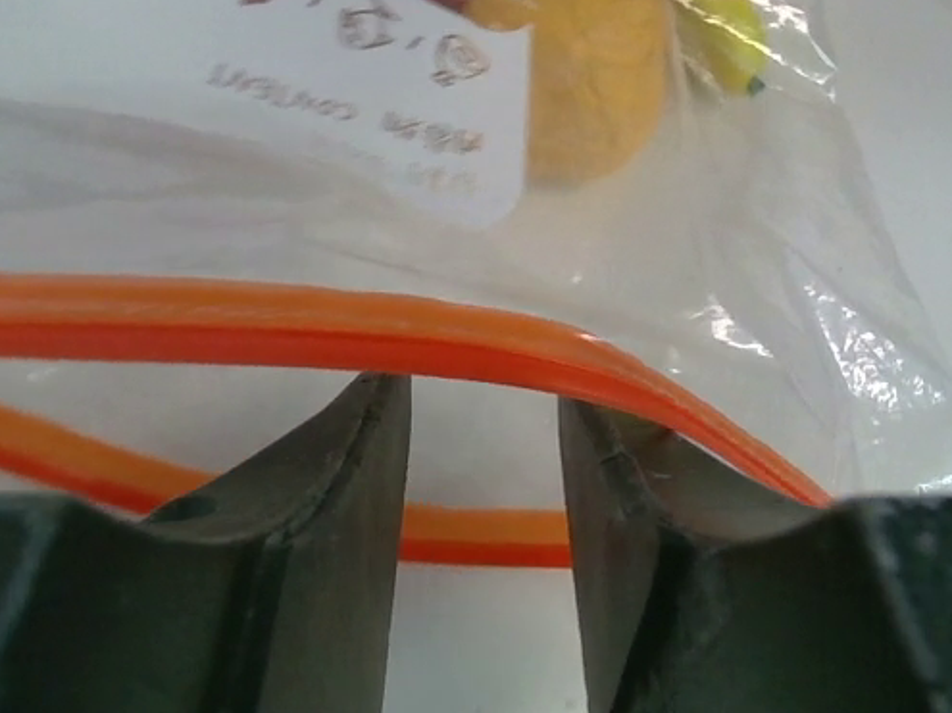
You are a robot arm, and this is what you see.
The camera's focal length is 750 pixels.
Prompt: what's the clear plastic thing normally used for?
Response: storing things, like food

Prompt: The point located at <595, 52> right of the gripper? Write 1 for yes and 0 for no.
Response: 1

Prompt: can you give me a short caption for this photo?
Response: a dark gripper reaches toward the open end of a clear zip bag.

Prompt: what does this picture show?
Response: a clear plastic bag with an orange-red zip edge lies on a pale surface, with colourful things and a white label at the top and two dark gripper fingers at its opening.

Prompt: Does the TCP fall short of the white label located at <241, 66> after 0.02 m along its heading? Write 1 for yes and 0 for no.
Response: 1

